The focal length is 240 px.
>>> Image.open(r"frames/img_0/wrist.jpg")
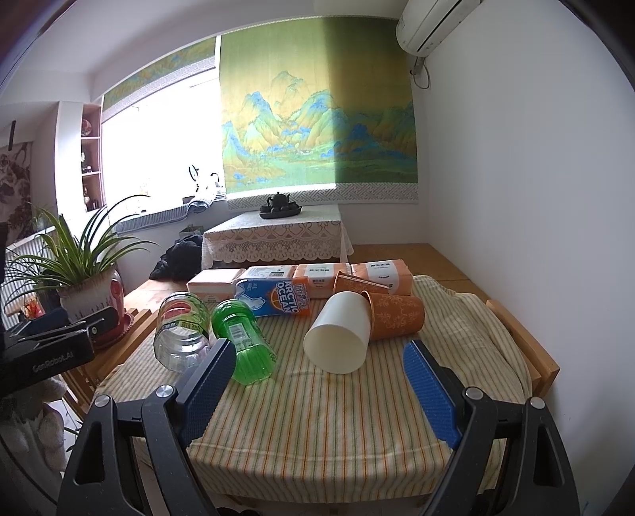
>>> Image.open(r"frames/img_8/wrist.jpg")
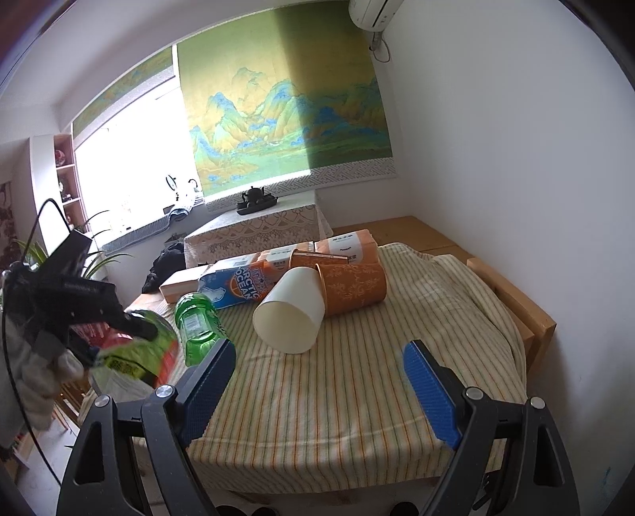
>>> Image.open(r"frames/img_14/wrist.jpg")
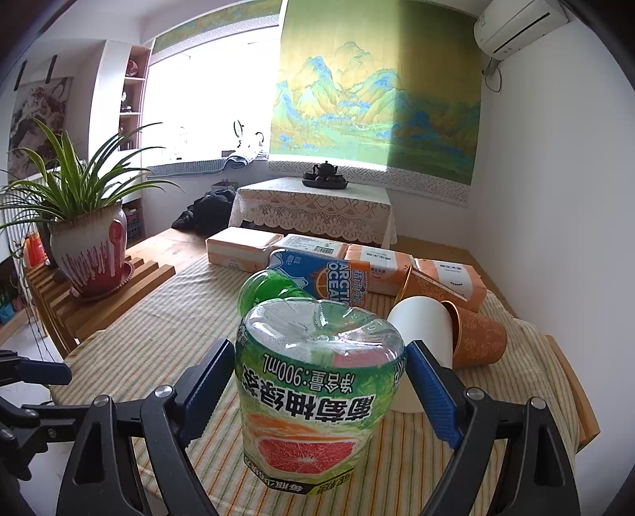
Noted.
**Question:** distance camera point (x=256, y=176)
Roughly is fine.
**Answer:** 1.68 m

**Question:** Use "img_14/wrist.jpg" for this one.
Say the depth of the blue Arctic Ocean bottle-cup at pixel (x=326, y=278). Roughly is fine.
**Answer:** 0.28 m

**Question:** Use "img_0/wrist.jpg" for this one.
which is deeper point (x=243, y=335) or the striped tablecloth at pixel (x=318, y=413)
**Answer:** point (x=243, y=335)

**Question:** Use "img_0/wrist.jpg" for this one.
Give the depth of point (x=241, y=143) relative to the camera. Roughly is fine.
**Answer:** 1.57 m

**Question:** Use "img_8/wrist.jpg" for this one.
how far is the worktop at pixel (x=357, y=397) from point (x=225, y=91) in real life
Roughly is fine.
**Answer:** 1.97 m

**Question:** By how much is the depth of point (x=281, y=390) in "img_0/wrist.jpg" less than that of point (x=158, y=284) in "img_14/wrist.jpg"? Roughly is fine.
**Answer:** 0.12 m

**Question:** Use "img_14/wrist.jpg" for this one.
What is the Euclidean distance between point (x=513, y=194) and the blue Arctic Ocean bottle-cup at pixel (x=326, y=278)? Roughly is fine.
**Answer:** 1.33 m

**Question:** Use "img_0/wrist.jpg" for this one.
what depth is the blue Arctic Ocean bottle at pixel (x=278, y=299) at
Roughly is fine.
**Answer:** 0.39 m

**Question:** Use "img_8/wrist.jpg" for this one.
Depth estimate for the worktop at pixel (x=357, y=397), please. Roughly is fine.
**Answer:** 0.20 m

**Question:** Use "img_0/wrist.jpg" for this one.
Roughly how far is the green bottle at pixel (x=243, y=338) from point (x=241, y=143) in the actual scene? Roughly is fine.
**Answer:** 1.74 m

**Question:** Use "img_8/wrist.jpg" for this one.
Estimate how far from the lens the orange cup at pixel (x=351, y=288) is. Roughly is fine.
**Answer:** 0.30 m

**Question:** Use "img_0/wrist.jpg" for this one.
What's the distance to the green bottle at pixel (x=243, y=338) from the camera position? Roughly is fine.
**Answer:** 0.27 m

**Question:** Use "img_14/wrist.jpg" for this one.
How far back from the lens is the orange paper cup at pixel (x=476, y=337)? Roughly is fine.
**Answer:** 0.20 m

